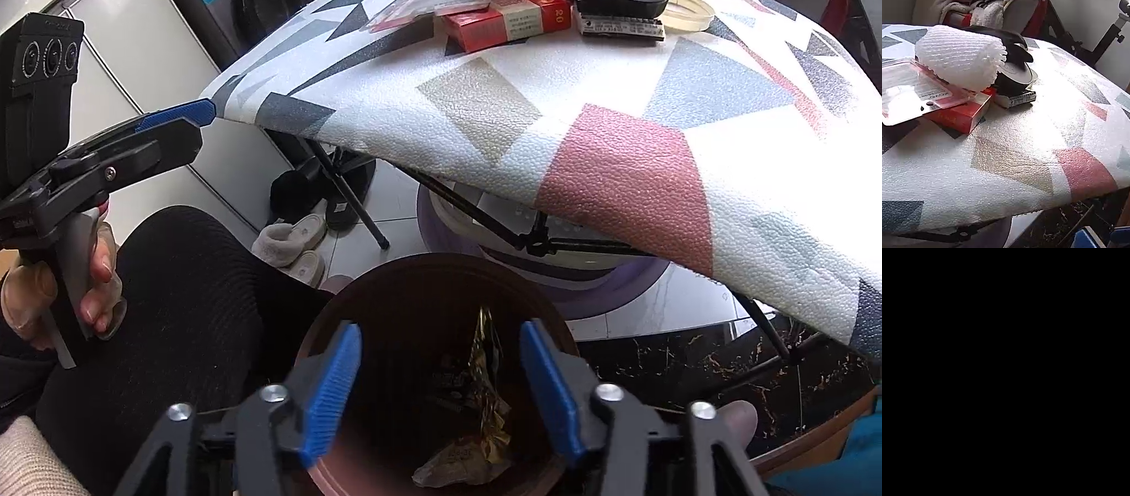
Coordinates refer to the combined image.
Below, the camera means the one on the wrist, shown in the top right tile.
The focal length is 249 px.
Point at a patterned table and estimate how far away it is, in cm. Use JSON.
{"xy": [894, 173], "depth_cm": 21.0}
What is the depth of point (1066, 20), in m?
1.511
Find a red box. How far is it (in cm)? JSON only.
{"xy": [962, 114], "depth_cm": 25.8}
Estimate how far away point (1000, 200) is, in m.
0.219
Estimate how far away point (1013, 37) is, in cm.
34.5
